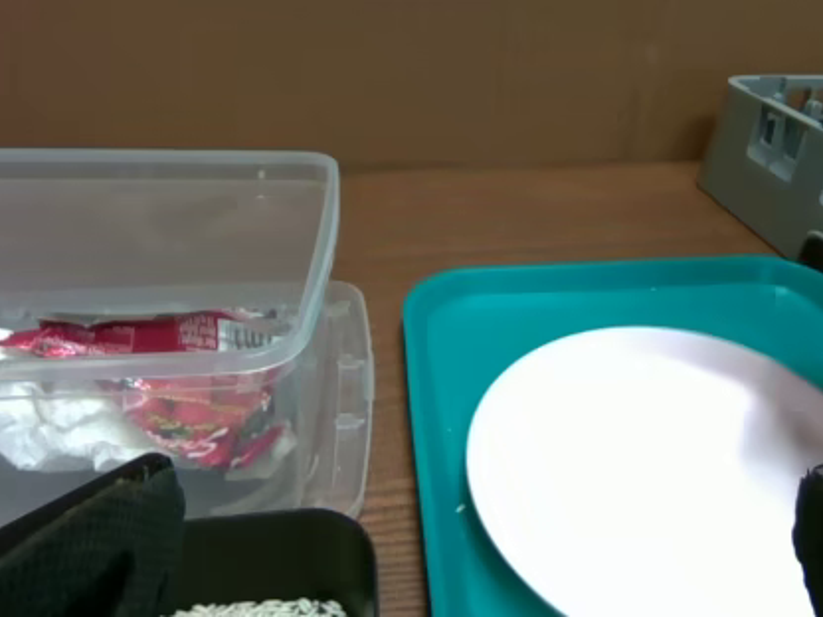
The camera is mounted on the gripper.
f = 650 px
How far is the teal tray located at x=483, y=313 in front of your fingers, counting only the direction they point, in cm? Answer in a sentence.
The gripper's remaining advance to be level with the teal tray located at x=483, y=313 is 28.8 cm.
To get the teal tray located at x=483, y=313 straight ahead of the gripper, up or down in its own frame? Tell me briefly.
It's down in the gripper's frame.
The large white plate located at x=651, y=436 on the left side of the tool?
no
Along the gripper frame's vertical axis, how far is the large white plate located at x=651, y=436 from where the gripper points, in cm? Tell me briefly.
It's 14.9 cm down.
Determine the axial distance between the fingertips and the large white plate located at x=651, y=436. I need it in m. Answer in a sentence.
The approach depth from the fingertips to the large white plate located at x=651, y=436 is about 0.182 m.
